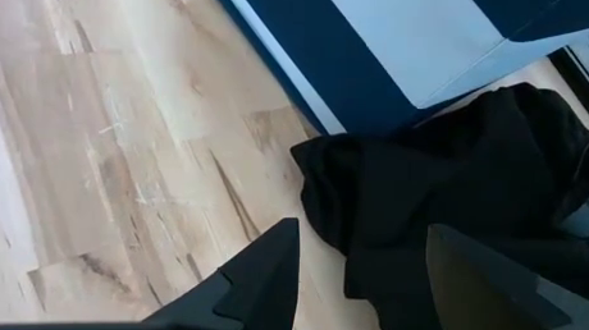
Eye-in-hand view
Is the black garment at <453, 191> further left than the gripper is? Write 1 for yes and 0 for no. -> 0
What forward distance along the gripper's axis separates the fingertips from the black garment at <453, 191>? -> 12 cm
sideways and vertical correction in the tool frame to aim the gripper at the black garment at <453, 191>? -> right 6 cm and down 4 cm
